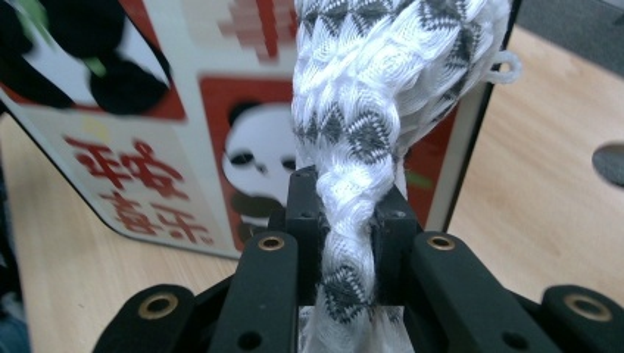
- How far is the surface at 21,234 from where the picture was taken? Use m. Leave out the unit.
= 0.353
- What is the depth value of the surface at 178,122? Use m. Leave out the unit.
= 0.188
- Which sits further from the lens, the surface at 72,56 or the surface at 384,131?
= surface at 72,56
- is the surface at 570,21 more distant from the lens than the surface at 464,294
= Yep.
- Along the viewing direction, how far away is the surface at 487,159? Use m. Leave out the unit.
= 0.295
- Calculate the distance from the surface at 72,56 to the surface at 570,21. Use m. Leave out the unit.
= 1.580
